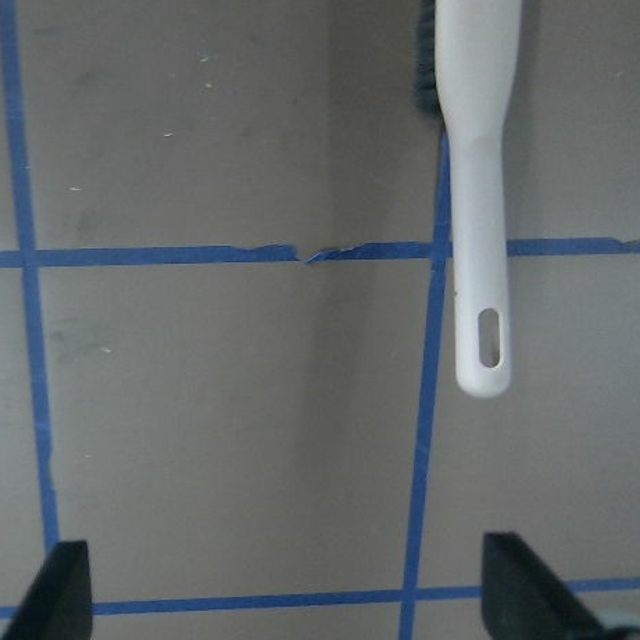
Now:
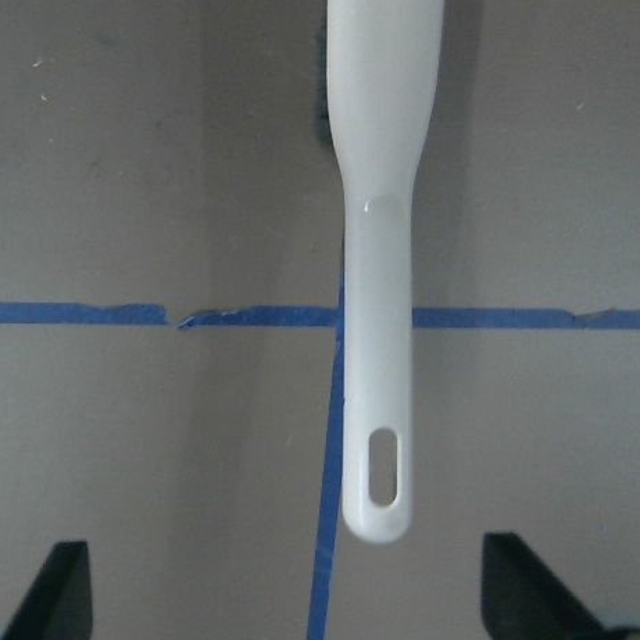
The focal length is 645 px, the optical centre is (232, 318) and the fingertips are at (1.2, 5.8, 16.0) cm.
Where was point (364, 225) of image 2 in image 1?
[468, 159]
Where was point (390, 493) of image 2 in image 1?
[495, 358]
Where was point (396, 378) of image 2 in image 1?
[496, 272]
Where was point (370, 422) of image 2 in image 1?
[478, 305]
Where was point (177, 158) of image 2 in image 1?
[308, 128]
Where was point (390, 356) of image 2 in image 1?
[492, 256]
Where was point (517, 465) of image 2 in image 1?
[577, 366]
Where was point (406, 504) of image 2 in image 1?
[507, 366]
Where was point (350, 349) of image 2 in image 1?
[460, 254]
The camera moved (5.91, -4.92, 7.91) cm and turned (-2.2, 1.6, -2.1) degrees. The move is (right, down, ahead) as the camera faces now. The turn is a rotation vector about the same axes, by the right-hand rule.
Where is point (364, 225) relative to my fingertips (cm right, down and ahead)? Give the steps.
Same point in image 1: (468, 159)
Lens distortion: small
With the camera's turn undone = (468, 159) rotated by (2.2, -1.6, 2.1) degrees = (456, 143)
Parallax in x = 456 - 364 = 92 px
Pixels from centre = 456 - 232 = 224 px
Depth = (focal length * move right - pixels from centre * move ahead) / parallax = (645 * 5.91 - 224 * 7.91) / 92 = (3811.95 - 1771.84) / 92 = 2040.11 / 92 = 22.2 cm
Right of the camera = (x - centre x) * depth / focal length = (364 - 232) * 22.2 / 645 = 4.5 cm
Down from the camera = (y - centre y) * depth / focal length = (225 - 318) * 22.2 / 645 = -3.2 cm
From the fingertips = (right, down, depth) - fingertips = (4.5, -3.2, 22.2) - (1.2, 5.8, 16.0) = (3.3, -9.0, 6.2) cm
Between the fingers? no
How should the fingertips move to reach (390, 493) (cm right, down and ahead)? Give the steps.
Same point in image 1: (495, 358)
Lens distortion: small
With the camera's turn undone = (495, 358) rotated by (2.2, -1.6, 2.1) degrees = (473, 342)
Parallax in y = 342 - 493 = -151 px
Pixels from centre = 342 - 318 = 24 px
Depth = (focal length * move down - pixels from centre * move ahead) / parallax = (645 * (-4.92) - 24 * 7.91) / (-151) = (-3173.4 - 189.84) / (-151) = -3363.24 / (-151) = 22.3 cm
Right of the camera = (x - centre x) * depth / focal length = (390 - 232) * 22.3 / 645 = 5.5 cm
Down from the camera = (y - centre y) * depth / focal length = (493 - 318) * 22.3 / 645 = 6.1 cm
From the fingertips = (right, down, depth) - fingertips = (5.5, 6.1, 22.3) - (1.2, 5.8, 16.0) = (4.3, 0.3, 6.3) cm
Between the fingers? no
